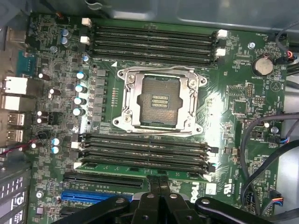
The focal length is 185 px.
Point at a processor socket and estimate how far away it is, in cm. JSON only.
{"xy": [158, 100], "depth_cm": 20.9}
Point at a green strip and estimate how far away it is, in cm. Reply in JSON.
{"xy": [142, 170], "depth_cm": 19.5}
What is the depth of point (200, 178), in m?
0.19
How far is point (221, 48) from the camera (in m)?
0.20
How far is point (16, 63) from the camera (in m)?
0.20
